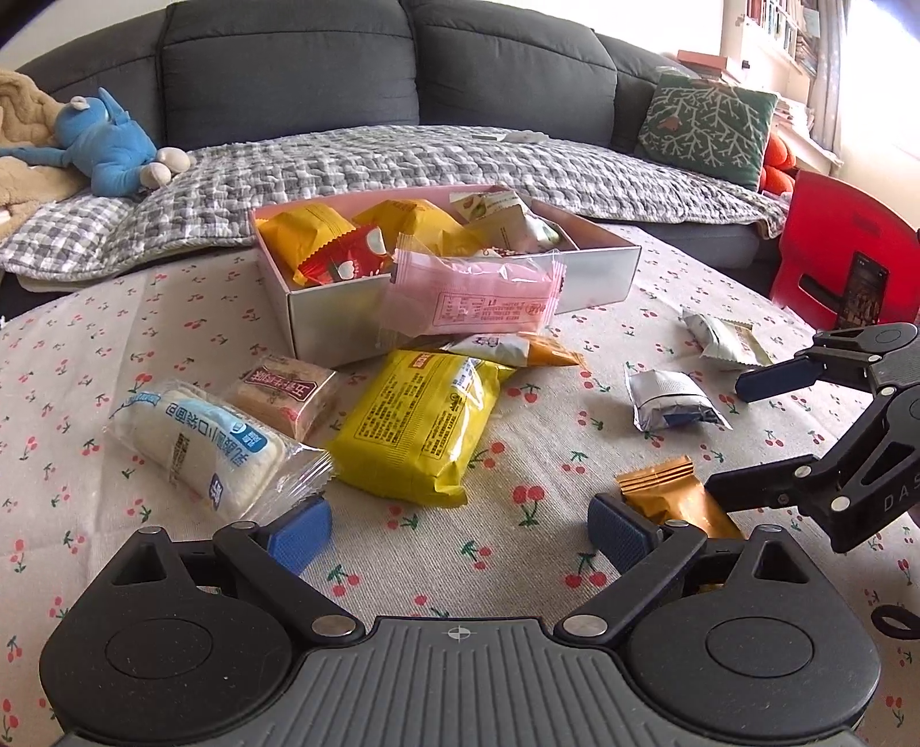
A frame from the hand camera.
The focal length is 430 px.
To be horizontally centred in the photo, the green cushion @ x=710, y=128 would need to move left.
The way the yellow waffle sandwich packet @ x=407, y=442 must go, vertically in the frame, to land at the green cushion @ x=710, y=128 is up.
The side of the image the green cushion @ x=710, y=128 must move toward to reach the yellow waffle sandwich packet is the left.
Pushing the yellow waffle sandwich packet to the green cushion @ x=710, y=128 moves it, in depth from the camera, farther
